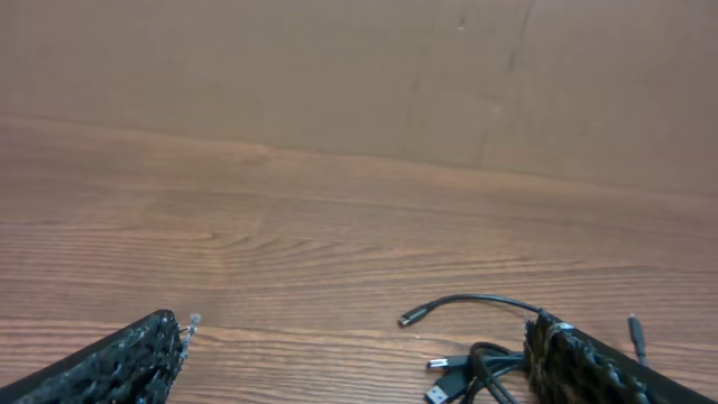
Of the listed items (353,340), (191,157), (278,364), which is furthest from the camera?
(191,157)

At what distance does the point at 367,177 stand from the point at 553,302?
11.66 inches

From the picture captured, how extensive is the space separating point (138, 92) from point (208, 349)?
45.7cm

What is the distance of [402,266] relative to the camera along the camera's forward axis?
385 mm

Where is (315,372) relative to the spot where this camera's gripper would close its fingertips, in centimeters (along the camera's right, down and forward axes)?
(-3.2, 9.0, 17.1)

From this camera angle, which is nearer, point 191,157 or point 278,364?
point 278,364

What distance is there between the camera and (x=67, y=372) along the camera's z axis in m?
0.062

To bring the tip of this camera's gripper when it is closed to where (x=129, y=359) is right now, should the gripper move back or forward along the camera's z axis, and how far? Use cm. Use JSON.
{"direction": "back", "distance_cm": 2.0}

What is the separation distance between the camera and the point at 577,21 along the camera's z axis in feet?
1.812

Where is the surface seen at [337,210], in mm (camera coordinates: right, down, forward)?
(-29, 10, 463)

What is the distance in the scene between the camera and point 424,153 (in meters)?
0.642

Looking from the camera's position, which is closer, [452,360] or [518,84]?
[452,360]

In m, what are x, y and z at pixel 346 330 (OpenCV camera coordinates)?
(-0.012, 0.106, 0.303)

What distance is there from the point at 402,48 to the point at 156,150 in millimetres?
394

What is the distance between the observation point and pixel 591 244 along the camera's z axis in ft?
1.597

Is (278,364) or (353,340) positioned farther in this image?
(353,340)

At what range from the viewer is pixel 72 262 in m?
0.320

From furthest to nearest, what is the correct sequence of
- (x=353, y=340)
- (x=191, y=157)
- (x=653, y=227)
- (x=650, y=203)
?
(x=650, y=203) → (x=653, y=227) → (x=191, y=157) → (x=353, y=340)

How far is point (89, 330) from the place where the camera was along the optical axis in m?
0.266

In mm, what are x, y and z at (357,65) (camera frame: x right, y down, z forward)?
(-4, -211, 560)

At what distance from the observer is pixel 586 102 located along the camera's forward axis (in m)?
0.618

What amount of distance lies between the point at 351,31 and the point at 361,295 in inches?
15.40

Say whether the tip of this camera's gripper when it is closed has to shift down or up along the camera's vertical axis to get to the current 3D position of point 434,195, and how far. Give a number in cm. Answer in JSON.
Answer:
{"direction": "up", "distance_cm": 4.4}

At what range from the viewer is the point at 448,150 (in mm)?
643

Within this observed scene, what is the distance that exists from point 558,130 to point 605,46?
14.4 centimetres

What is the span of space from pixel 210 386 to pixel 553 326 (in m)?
0.236

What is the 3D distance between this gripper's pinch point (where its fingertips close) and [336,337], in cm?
21.5
